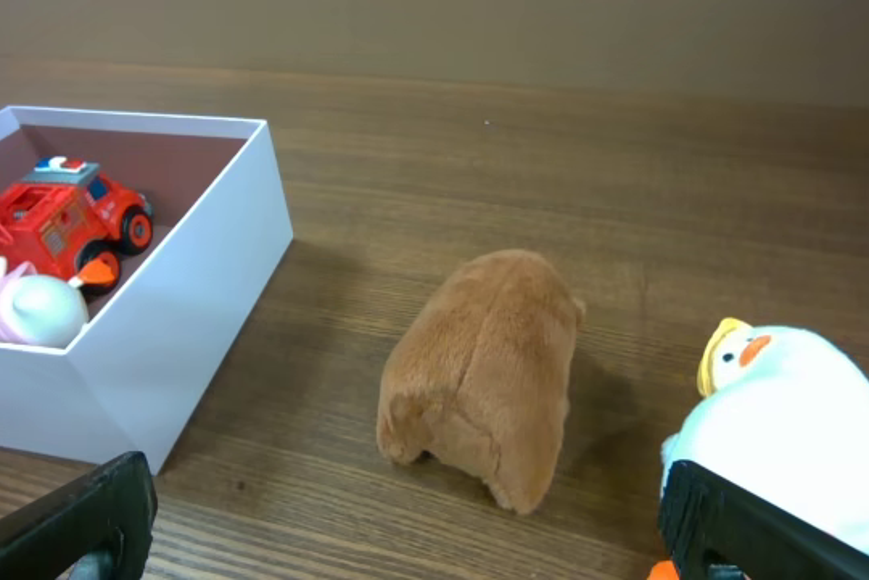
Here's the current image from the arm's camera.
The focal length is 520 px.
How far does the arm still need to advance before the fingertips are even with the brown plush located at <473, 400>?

8.9 cm

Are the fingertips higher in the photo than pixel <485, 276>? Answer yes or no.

no

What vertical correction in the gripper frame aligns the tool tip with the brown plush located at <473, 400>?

4.8 cm down

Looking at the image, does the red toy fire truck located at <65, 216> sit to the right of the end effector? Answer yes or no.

no

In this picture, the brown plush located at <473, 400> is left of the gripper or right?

right

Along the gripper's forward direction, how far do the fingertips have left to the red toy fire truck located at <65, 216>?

22.6 cm

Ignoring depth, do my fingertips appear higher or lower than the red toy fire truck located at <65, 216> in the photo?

lower

